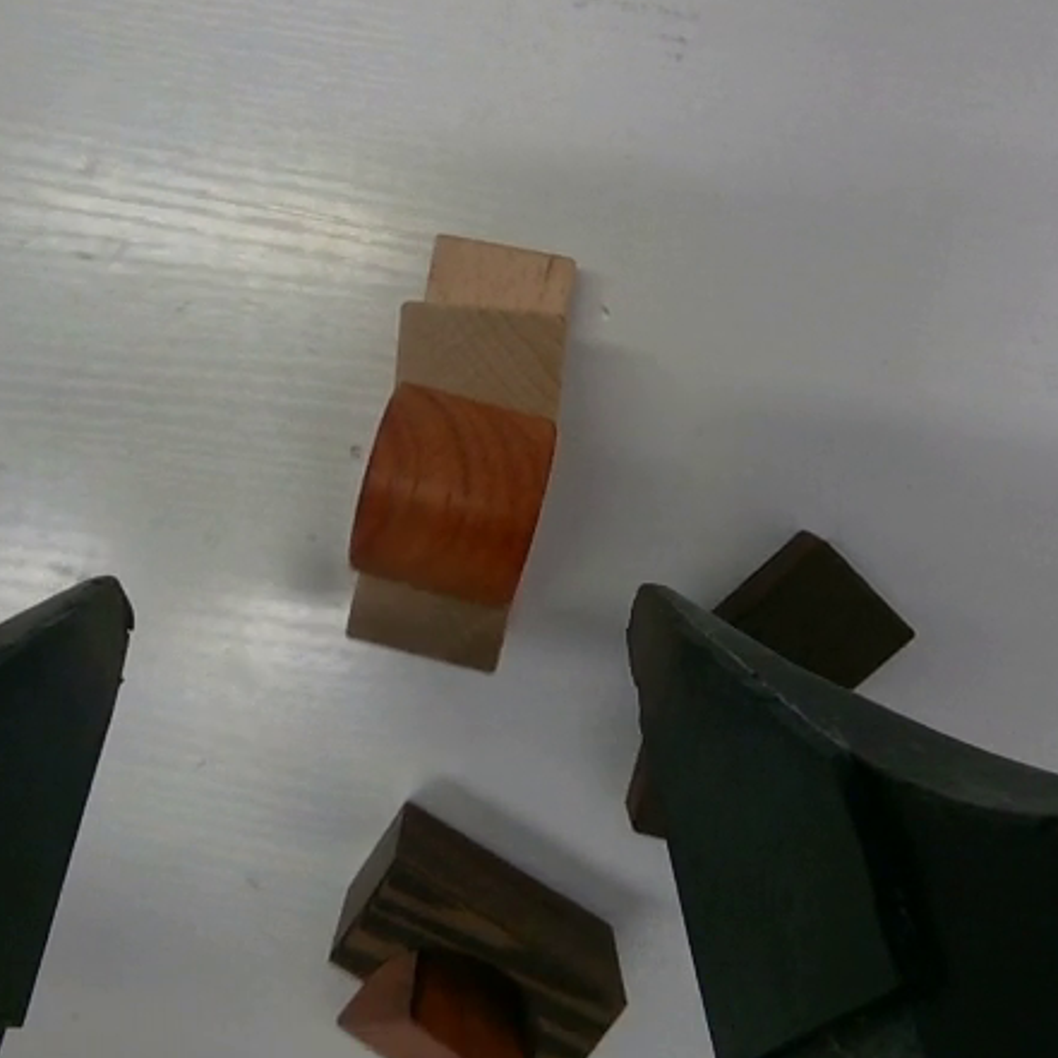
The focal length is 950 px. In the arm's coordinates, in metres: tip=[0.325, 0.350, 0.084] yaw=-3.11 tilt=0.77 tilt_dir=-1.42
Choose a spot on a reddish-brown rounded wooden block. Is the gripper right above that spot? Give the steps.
Reddish-brown rounded wooden block: pixel (454, 483)
Going straight down, the gripper lands at: (389, 583)
Gap right in the picture ≈ 0.012 m
Gap up in the picture ≈ 0.019 m
Picture right, in the arm's axes = (cos(yaw), sin(yaw)) = (cos(-3.11), sin(-3.11)) = (-1.000, -0.032)
Picture up, in the arm's axes = (-sin(yaw), cos(yaw)) = (0.032, -1.000)
Move = gap right · picture right + gap up · picture up = 0.012 · (-1.000, -0.032) + 0.019 · (0.032, -1.000) = (-0.011, -0.019) m
New position = tip + move = (0.325, 0.350) + (-0.011, -0.019) = (0.314, 0.331) m
Length of the move = √((-0.011)² + (-0.019)²) = 0.022 m
Lined up (within 0.02 m)? 0.022 ≥ 0.02, so no
